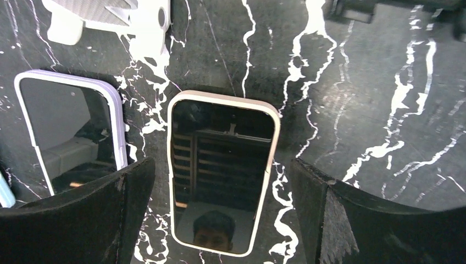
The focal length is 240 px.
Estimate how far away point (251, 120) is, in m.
0.155
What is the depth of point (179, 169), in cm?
18.4
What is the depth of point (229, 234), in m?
0.212
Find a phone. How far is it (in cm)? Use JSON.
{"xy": [223, 127], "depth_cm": 16.2}
